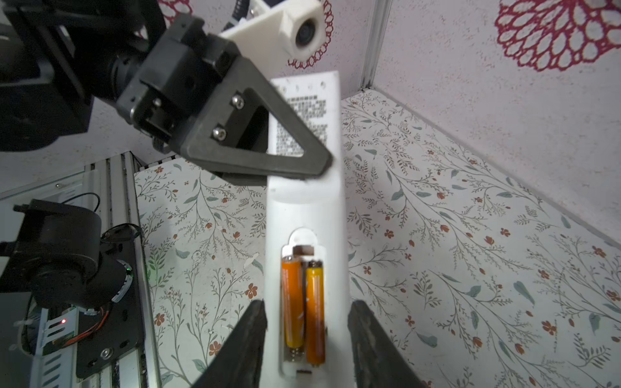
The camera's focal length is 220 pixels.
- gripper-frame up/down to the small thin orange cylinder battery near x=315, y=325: down 2.1 cm
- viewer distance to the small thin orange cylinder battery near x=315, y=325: 11.1 cm
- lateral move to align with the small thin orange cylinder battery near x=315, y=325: right 0.5 cm
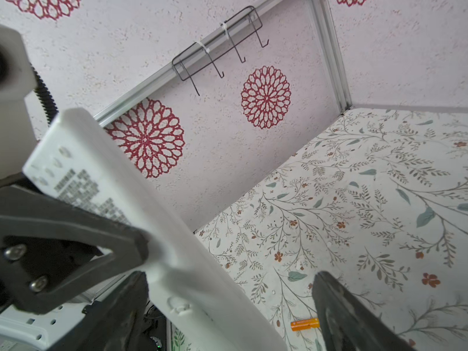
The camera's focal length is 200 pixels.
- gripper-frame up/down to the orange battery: down 21.6 cm
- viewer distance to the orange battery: 27.3 cm
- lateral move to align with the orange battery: right 10.4 cm
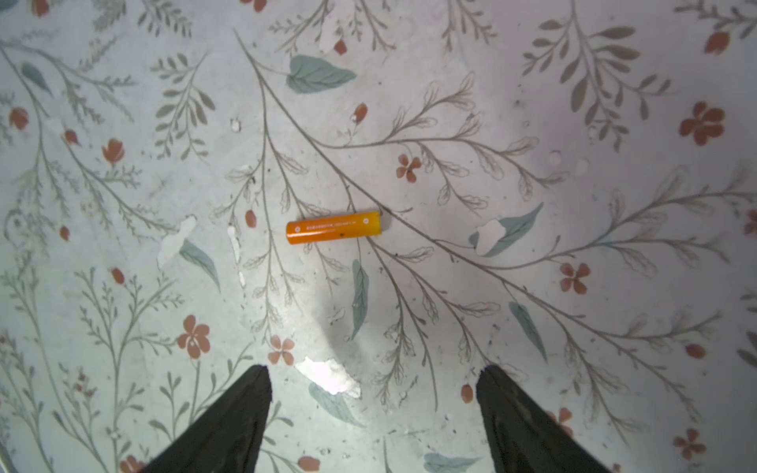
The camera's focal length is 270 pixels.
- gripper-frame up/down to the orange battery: up 3.6 cm
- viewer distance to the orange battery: 11.6 cm
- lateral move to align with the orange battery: left 0.8 cm
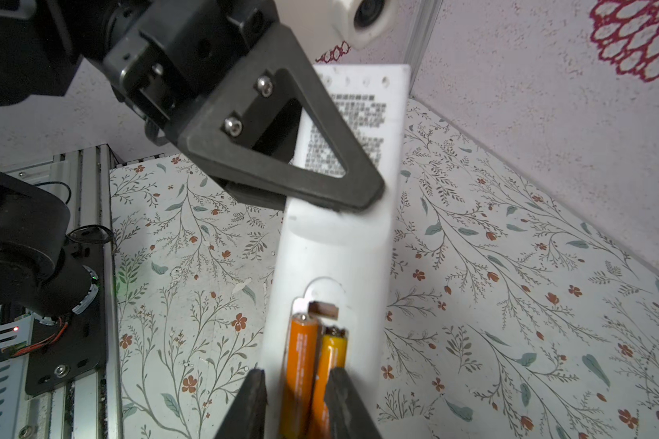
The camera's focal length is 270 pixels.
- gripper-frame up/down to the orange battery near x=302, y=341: up 1.0 cm
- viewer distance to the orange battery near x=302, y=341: 9.7 cm
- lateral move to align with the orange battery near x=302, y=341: right 0.3 cm
